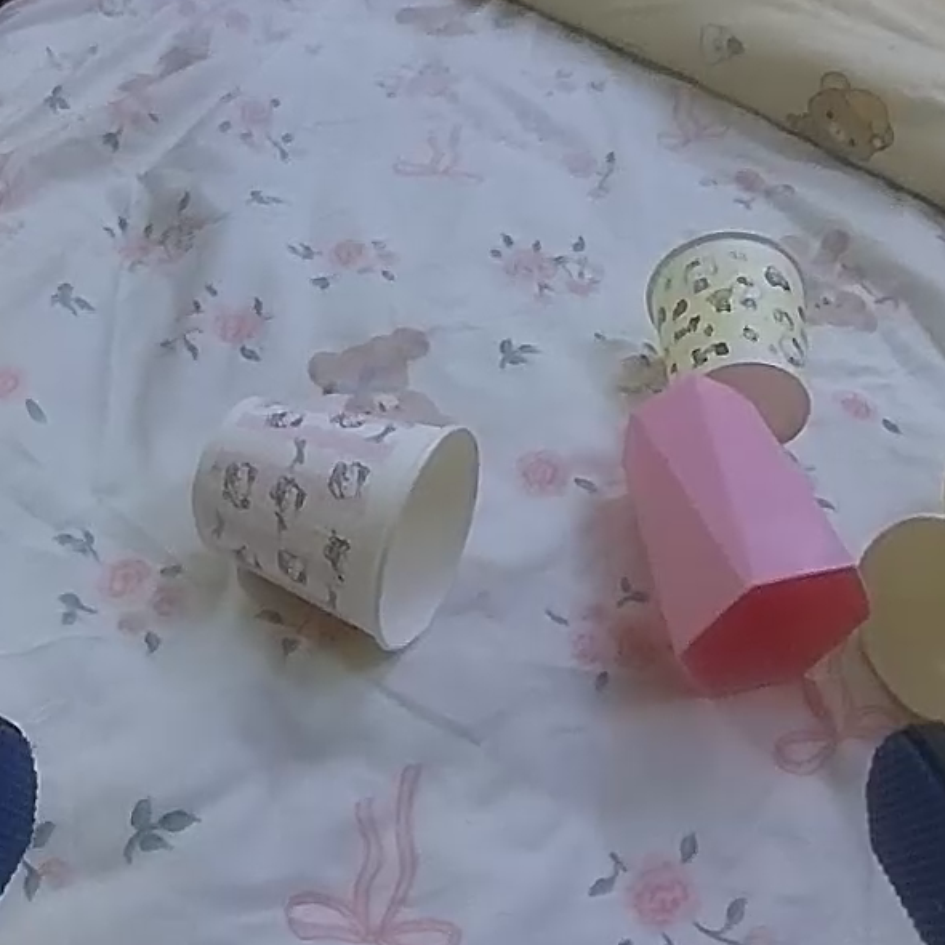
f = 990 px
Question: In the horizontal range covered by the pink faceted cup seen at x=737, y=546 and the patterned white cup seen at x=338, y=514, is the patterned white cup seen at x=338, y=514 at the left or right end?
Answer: Left.

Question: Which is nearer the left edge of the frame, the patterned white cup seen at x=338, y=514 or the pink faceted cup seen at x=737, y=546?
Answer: The patterned white cup.

